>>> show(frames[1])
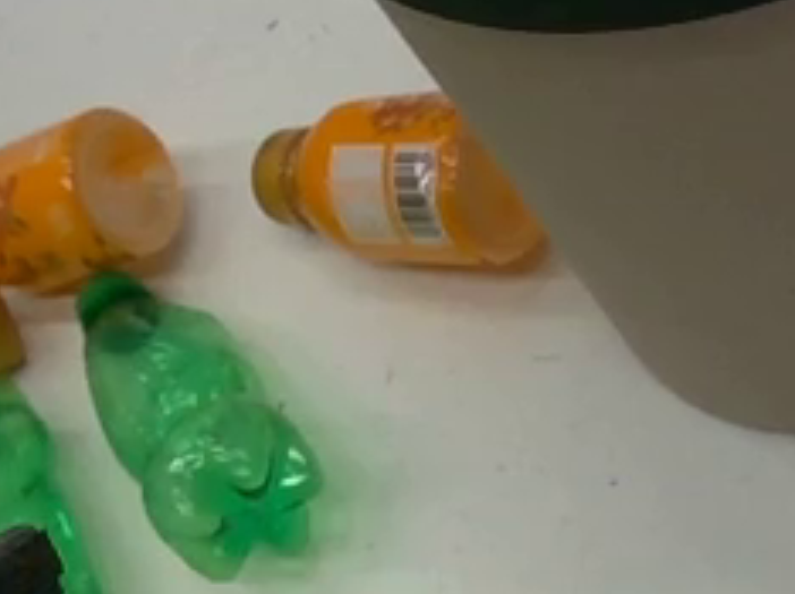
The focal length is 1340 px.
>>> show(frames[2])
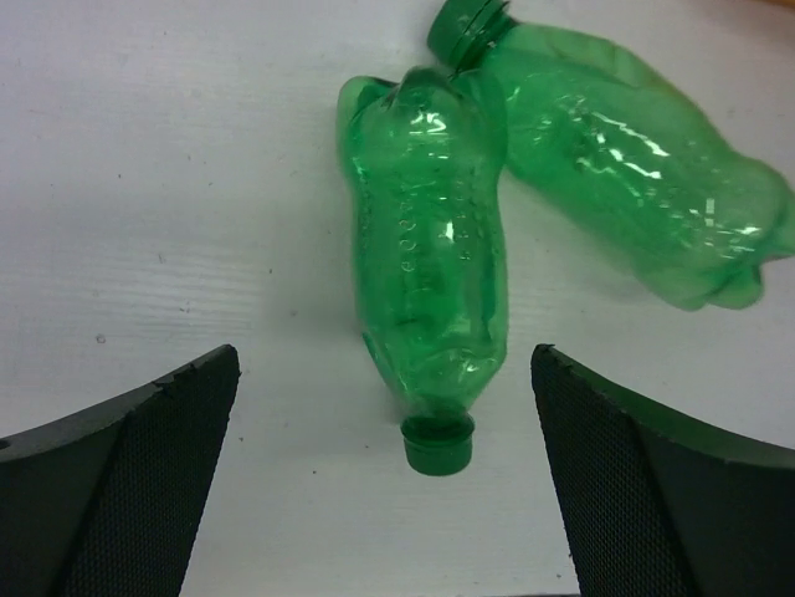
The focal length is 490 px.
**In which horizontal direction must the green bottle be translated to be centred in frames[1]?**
right

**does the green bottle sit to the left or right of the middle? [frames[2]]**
right

